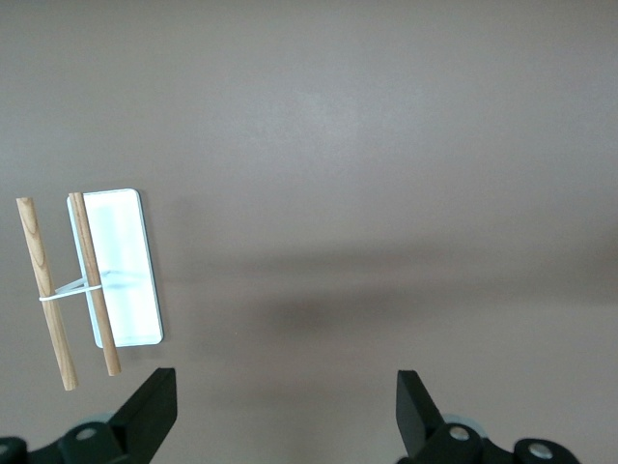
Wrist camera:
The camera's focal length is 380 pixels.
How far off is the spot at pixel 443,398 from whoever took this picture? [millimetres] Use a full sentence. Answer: The camera sees the spot at pixel 443,398 at a depth of 585 millimetres.
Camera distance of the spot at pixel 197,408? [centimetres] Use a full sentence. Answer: Along the camera's viewing axis, the spot at pixel 197,408 is 60.5 centimetres out.
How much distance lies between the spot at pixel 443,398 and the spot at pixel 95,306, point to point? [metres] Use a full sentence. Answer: As the crow flies, the spot at pixel 443,398 to the spot at pixel 95,306 is 0.522 metres.
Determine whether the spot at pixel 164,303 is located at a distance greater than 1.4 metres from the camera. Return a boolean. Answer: False
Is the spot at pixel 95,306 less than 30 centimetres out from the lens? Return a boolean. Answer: False
